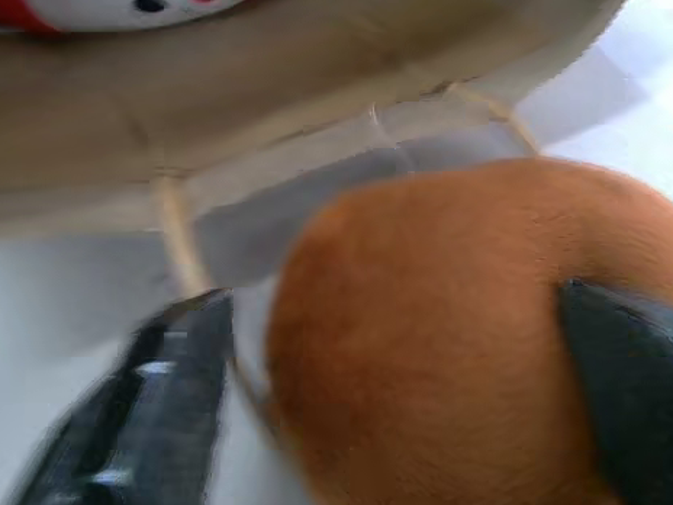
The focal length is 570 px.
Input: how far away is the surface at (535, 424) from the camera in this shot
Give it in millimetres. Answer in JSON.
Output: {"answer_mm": 89}
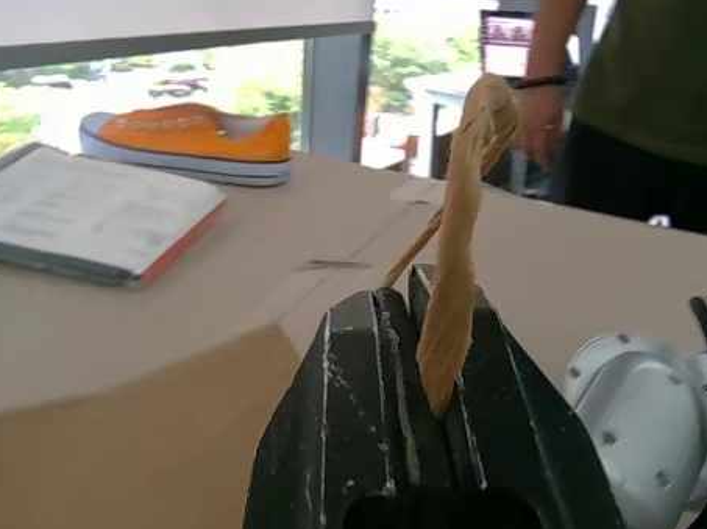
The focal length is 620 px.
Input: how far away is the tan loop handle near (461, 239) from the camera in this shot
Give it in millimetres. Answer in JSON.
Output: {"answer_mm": 66}
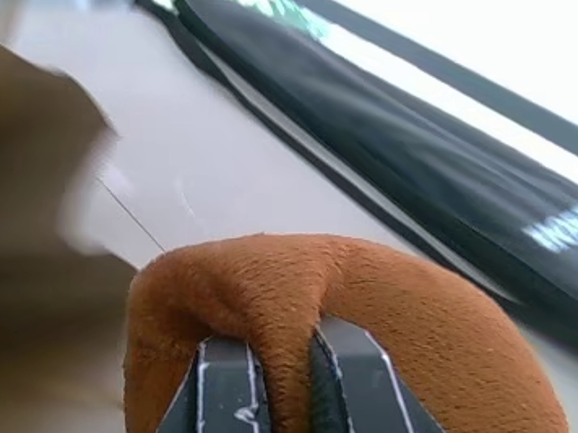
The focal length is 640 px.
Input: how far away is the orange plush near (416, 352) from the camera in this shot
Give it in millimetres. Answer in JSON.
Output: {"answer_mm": 105}
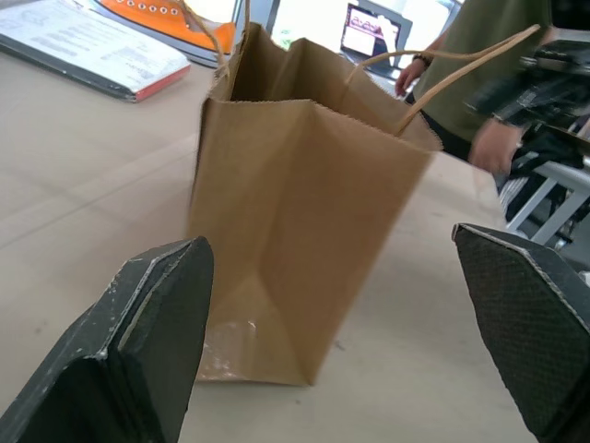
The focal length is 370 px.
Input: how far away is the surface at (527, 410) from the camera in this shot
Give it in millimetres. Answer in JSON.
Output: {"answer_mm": 70}
